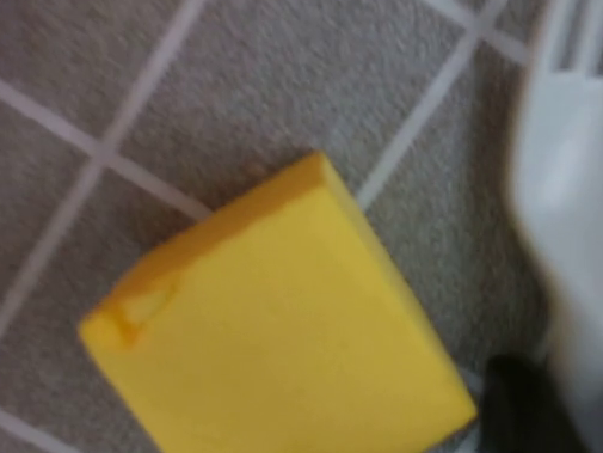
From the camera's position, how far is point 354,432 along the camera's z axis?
0.086 meters

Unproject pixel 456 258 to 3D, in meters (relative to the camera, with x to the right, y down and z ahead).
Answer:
(0.026, 0.005, 0.119)

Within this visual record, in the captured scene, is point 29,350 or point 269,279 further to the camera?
point 29,350

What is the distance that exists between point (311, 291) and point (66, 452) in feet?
0.220

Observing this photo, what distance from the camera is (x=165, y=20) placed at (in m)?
0.113

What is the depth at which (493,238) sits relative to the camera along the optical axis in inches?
4.65

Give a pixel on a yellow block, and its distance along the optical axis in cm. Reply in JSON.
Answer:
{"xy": [282, 342], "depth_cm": 8.5}

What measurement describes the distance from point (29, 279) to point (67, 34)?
40 millimetres

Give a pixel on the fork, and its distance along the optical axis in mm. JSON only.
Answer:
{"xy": [591, 173], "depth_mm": 108}

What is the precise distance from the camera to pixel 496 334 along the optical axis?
12.1cm

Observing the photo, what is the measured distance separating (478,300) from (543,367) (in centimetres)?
1.6

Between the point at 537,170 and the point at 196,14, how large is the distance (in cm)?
5.8

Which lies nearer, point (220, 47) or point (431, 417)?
point (431, 417)

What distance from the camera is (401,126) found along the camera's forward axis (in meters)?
0.116

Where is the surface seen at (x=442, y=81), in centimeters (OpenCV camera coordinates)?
(2.2, -2.3, 11.4)

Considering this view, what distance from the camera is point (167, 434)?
86 millimetres

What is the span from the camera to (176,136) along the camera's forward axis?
116mm

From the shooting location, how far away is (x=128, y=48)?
114 millimetres
